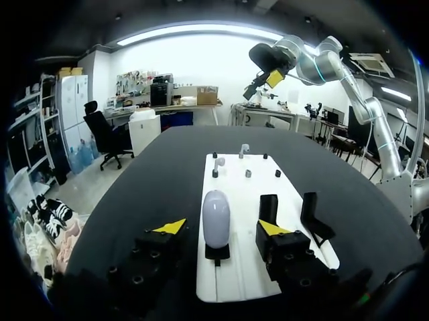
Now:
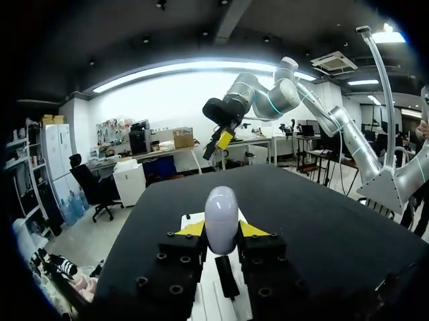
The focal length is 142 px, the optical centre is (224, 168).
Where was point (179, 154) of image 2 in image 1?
[199, 111]
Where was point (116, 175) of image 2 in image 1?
[132, 124]
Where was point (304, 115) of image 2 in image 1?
[332, 103]
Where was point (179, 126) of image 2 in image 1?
[204, 84]
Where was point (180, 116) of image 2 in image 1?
[207, 74]
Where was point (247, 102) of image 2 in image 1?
[294, 58]
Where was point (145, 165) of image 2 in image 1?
[162, 117]
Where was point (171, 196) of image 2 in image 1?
[193, 138]
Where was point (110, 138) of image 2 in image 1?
[130, 89]
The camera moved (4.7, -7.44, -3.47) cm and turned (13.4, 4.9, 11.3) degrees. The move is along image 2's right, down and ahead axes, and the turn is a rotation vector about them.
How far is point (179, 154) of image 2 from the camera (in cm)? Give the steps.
Match in image 1: (199, 111)
Lens distortion: too large to triangulate
Depth: about 299.9 cm
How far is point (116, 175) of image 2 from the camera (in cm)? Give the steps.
Match in image 1: (132, 124)
Lens distortion: too large to triangulate
Depth: about 167.1 cm
